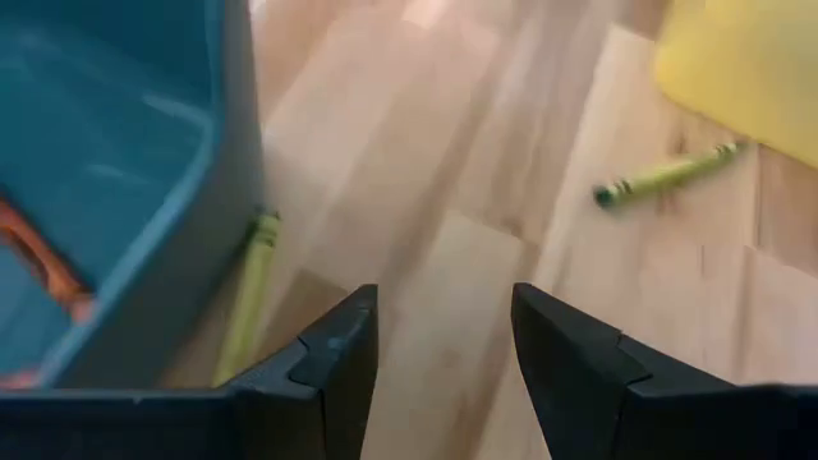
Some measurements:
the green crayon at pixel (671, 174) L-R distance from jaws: 4 in right.
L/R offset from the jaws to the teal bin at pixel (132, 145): 5 in left.
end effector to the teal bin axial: 3 in.
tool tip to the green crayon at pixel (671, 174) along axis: 4 in.
